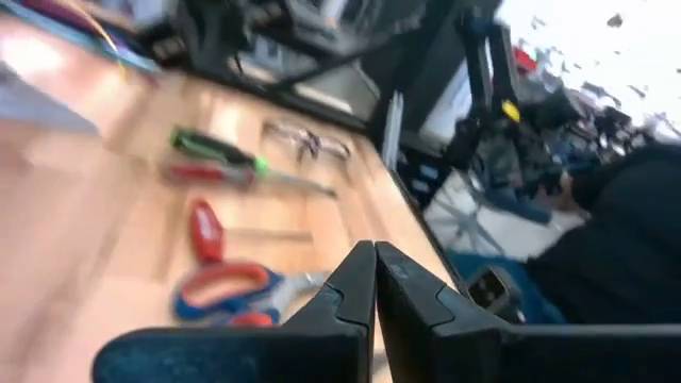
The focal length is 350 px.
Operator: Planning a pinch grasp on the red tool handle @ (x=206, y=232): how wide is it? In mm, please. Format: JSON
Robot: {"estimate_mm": 26}
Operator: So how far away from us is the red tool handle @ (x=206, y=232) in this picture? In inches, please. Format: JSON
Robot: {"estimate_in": 12}
